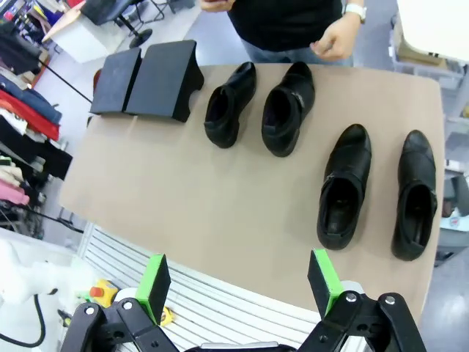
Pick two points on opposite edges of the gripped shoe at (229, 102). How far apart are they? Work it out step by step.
Physical span ≈ 8.7 cm
Edge pixels: (211, 95), (243, 108)
Apparent span = √((243 - 211)² + (108 - 95)²) = 35 px
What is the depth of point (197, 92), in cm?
78.8
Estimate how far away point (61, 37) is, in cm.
271.0
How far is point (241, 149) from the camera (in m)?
0.656
